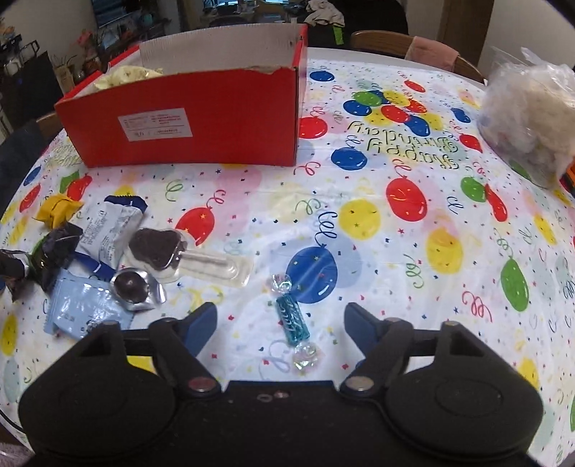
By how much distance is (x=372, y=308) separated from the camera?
0.18 m

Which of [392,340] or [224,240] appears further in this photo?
[224,240]

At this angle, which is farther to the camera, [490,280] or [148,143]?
[148,143]

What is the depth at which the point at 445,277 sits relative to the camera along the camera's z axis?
19.0 centimetres

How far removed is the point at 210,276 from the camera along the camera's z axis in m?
0.20

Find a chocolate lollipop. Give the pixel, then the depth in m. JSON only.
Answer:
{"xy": [162, 252], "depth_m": 0.204}

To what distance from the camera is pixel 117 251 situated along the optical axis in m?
0.20

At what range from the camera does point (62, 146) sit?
0.33m

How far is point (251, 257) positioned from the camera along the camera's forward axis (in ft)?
0.68

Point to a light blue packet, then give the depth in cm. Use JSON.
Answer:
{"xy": [81, 309], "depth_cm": 15.4}

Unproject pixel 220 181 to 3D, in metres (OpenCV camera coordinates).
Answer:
(-0.060, -0.061, 0.252)

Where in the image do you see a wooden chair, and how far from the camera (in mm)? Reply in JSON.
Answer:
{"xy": [383, 42], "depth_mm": 610}

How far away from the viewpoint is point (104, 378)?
49 millimetres

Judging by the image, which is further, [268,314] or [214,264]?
[214,264]

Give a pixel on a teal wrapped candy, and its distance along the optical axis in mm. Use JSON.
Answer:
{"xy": [293, 320], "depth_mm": 172}

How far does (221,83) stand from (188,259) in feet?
0.47

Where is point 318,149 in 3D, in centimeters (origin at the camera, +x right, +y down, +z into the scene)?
(3.9, -10.3, 27.5)

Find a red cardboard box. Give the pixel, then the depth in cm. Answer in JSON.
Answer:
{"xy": [201, 122], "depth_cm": 22.0}

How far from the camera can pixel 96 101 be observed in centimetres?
19.1

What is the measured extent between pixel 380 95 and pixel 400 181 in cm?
21.0

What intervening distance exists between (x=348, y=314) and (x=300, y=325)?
0.05 metres

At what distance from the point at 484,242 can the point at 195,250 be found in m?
0.27
